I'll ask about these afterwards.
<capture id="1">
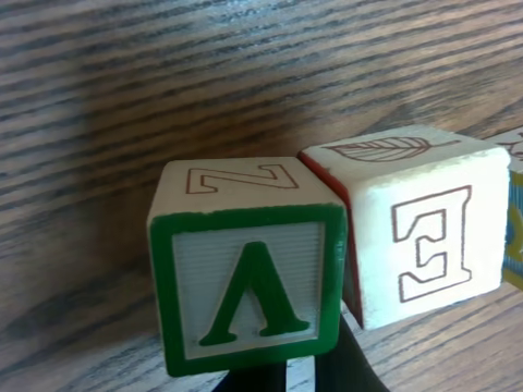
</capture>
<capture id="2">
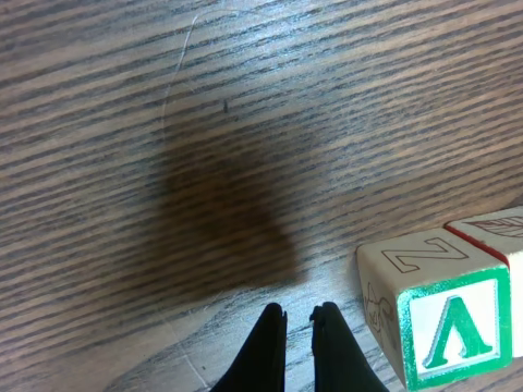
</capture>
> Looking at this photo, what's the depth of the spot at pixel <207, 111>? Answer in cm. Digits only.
9.9
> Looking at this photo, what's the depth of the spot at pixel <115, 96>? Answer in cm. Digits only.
9.7
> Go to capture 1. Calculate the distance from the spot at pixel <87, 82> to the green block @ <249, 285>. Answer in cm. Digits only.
5.0
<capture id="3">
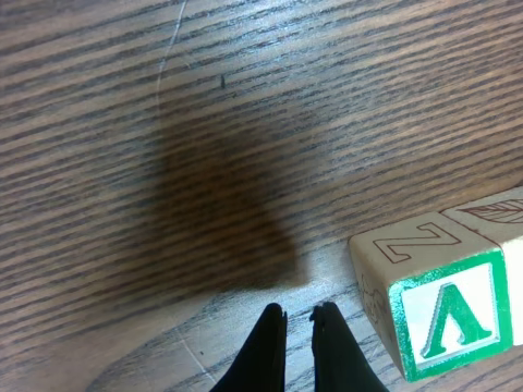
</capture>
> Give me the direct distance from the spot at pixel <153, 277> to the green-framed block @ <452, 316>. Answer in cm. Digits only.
8.1
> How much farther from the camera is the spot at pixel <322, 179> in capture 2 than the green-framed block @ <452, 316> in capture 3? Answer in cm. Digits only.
2.4
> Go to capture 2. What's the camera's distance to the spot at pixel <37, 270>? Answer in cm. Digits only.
10.6
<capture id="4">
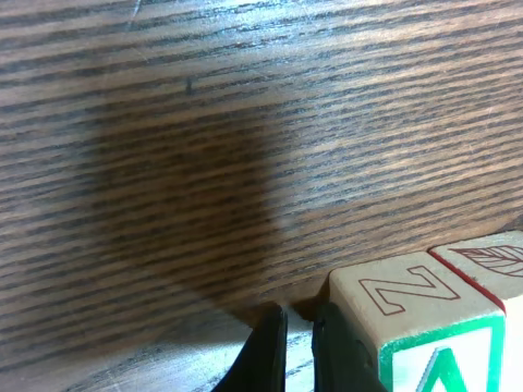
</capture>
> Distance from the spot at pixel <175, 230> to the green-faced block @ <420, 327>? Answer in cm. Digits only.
5.8
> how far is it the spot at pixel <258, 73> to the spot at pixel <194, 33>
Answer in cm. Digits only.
1.5
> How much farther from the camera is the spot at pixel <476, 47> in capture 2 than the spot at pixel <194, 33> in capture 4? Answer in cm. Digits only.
2.3
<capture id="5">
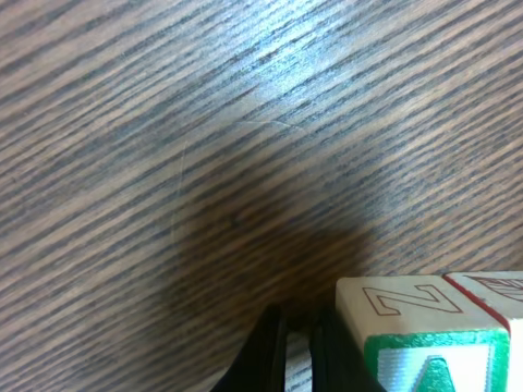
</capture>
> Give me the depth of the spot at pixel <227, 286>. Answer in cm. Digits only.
9.6
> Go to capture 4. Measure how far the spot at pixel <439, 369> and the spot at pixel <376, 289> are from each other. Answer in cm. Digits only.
2.1
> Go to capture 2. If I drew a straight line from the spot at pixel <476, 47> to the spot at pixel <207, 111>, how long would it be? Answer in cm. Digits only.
8.0
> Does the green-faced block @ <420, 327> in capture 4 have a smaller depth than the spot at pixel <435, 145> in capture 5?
Yep.
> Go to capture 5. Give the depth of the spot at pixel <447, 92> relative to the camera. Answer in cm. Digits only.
8.7
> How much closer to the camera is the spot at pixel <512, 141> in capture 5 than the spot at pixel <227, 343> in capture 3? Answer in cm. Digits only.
2.5
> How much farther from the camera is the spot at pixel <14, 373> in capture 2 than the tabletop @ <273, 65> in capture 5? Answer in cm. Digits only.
2.4
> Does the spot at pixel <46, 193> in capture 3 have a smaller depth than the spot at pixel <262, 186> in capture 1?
Nope.
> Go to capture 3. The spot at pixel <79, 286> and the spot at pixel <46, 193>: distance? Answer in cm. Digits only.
2.8
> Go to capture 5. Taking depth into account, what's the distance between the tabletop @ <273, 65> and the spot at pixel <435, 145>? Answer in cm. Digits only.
4.7
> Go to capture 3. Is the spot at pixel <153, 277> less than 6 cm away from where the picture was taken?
Nope.
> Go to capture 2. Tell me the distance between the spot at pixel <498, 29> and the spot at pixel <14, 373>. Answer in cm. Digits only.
17.6
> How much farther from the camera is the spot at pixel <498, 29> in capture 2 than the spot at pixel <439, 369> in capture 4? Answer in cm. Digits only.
2.7
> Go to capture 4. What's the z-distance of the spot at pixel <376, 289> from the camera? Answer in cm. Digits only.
8.3
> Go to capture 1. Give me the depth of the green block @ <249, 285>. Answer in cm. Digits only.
5.6
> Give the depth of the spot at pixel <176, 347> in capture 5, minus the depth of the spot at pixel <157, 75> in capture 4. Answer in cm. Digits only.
2.4
